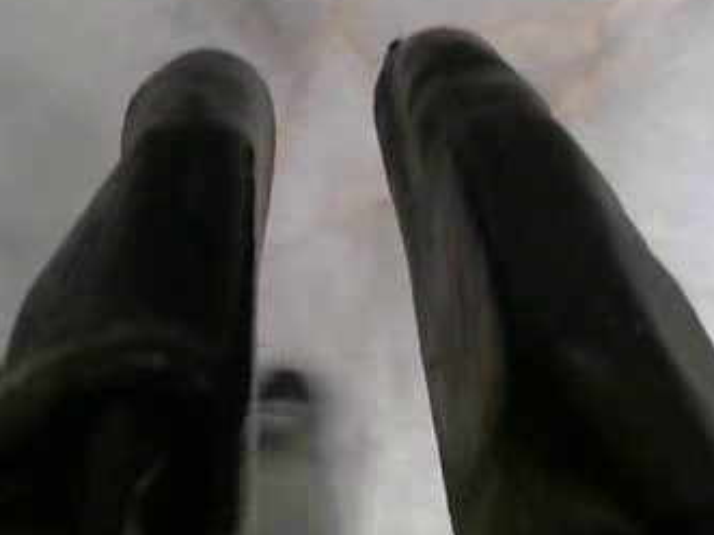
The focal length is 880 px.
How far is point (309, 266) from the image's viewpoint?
0.655 meters

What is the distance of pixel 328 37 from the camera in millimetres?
640

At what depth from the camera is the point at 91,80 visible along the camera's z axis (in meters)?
0.638

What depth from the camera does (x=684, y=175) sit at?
0.654m

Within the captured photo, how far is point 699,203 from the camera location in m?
0.656

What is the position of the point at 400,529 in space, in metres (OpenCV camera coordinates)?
(0.030, 0.192, 0.673)

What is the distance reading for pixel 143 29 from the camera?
637 millimetres

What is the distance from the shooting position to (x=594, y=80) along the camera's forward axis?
64.4 cm

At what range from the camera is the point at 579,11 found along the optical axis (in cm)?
64.0

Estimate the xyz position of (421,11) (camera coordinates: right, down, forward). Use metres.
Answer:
(0.048, -0.191, 0.639)

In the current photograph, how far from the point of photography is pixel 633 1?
2.097ft

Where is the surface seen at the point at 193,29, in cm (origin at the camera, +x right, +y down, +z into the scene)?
(-12.4, -18.0, 63.8)
